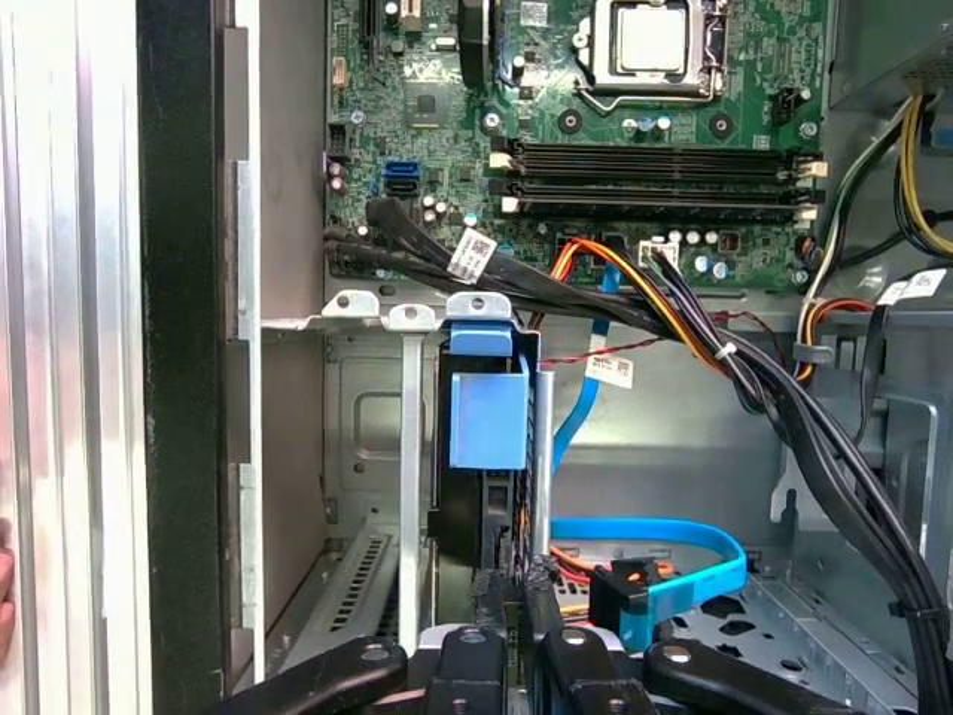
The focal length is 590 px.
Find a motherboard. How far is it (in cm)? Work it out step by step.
Pixel: (538, 122)
Opposite edges: (327, 140), (819, 145)
Apparent size = √((819 − 327)² + (145 − 140)²) = 492 px
Physical size ≈ 24.2 cm
Distance from the camera = focal length × physical size / apparent size = 590 × 24.2 / 492 = 29.0 cm
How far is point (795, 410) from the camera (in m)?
0.22
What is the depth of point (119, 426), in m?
0.32
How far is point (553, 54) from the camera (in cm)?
28.8
